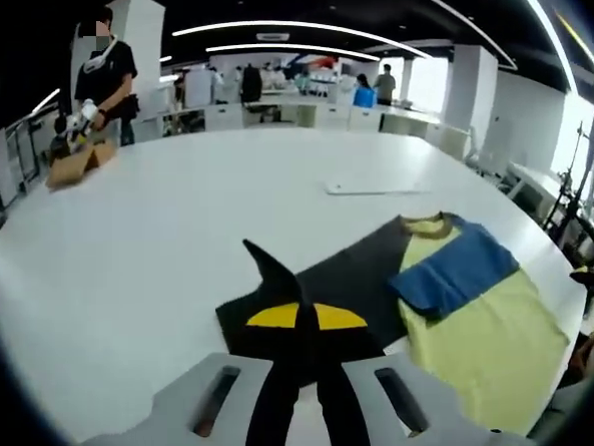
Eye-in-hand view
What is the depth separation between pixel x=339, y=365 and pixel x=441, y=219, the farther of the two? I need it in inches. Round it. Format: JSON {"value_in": 11}
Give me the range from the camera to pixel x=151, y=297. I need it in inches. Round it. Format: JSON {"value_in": 8}
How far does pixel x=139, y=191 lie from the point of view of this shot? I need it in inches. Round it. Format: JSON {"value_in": 16}
